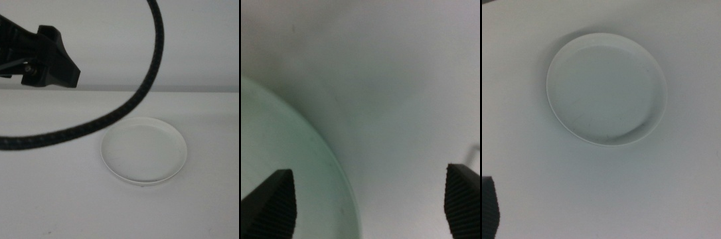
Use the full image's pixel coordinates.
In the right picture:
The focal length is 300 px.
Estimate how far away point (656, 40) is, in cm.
52.9
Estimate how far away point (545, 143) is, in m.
0.430
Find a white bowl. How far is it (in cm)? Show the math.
Location: (606, 88)
Edges: (548, 70), (664, 108)
Size in pixels = sqrt((664 - 548)**2 + (108 - 70)**2) = 122 px
Actual size ~ 18.7 cm
Distance from the camera = focal length * actual size / size in pixels = 300 * 18.7 / 122 = 46.0 cm
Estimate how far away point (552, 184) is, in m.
0.414
